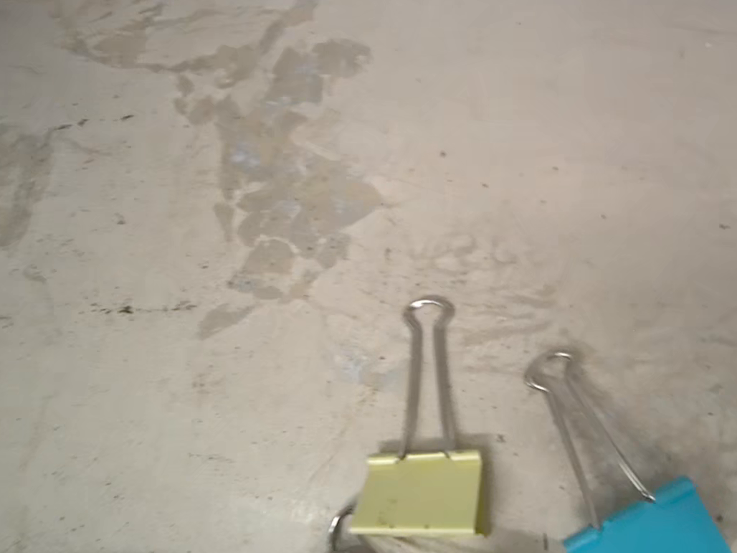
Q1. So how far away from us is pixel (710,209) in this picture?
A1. Approx. 186 mm

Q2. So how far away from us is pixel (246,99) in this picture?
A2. Approx. 315 mm

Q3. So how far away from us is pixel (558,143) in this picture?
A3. Approx. 225 mm

